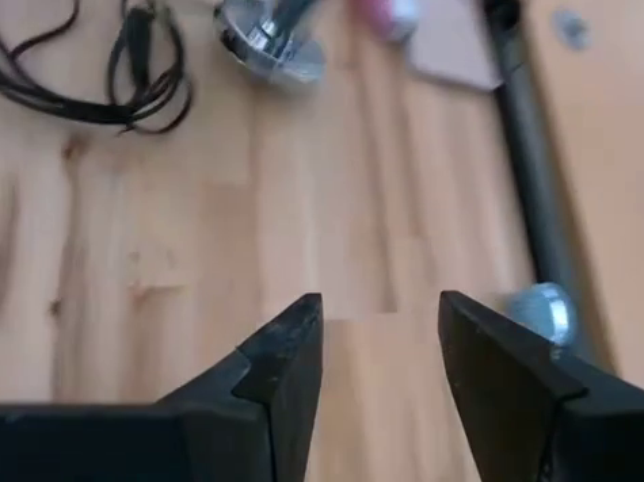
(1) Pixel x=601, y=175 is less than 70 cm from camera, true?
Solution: Yes.
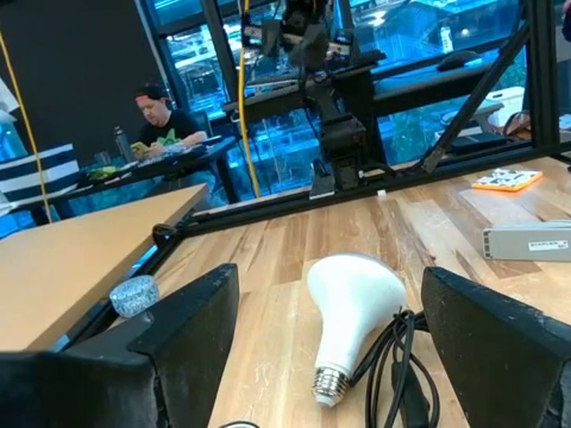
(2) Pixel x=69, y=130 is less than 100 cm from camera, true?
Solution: No.
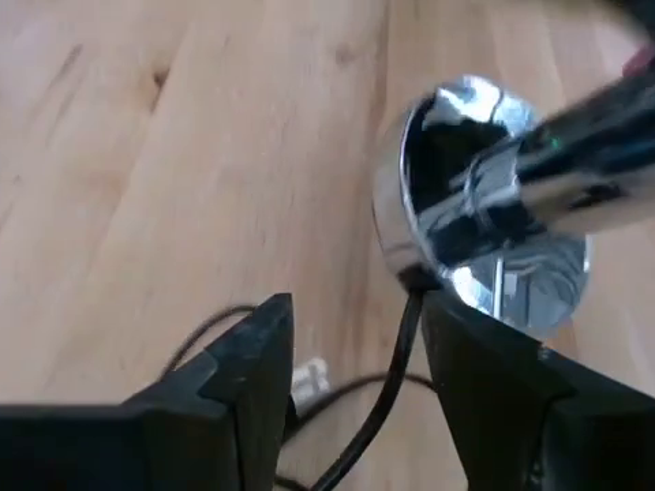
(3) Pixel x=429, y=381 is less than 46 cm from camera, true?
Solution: Yes.
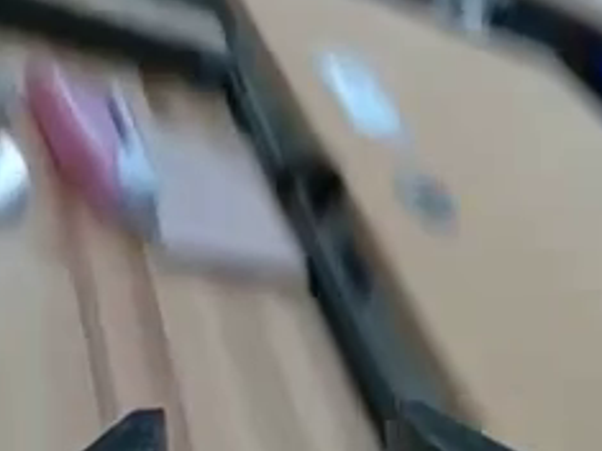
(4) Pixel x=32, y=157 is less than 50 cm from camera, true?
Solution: No.
